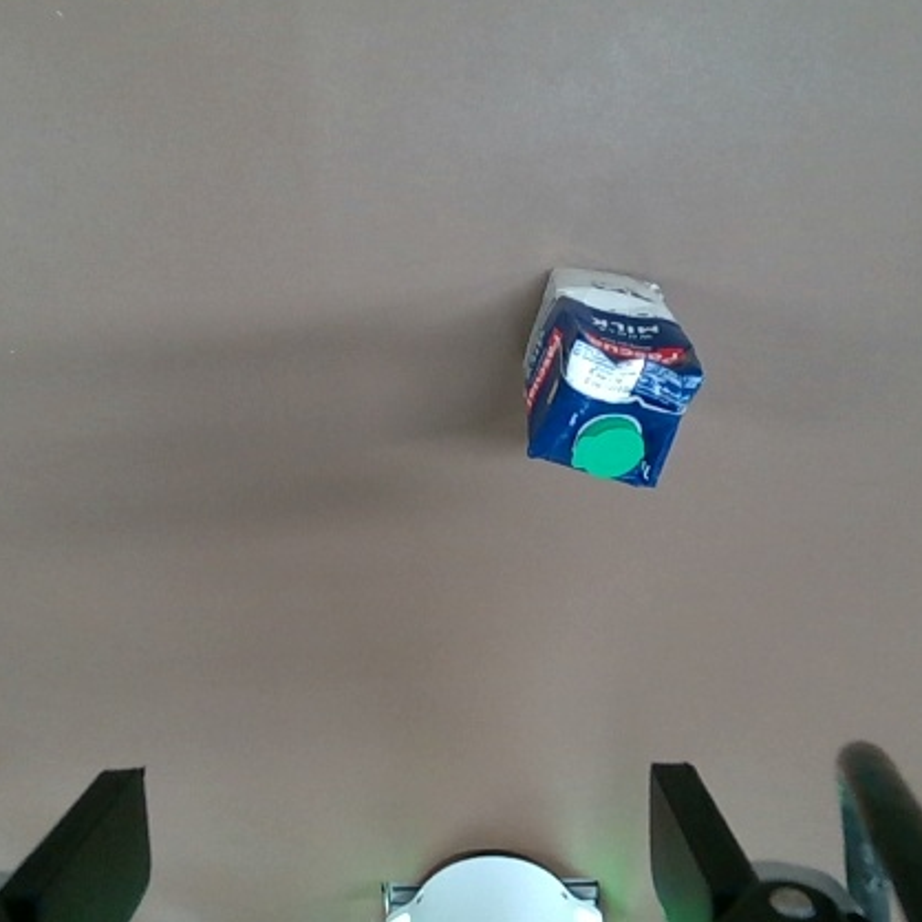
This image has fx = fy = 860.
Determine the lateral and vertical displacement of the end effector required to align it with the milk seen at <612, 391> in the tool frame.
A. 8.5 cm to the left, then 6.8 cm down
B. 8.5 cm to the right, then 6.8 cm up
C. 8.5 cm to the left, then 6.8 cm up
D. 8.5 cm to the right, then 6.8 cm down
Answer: B. 8.5 cm to the right, then 6.8 cm up
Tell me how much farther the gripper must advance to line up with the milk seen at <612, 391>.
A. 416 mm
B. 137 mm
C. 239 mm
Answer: C. 239 mm
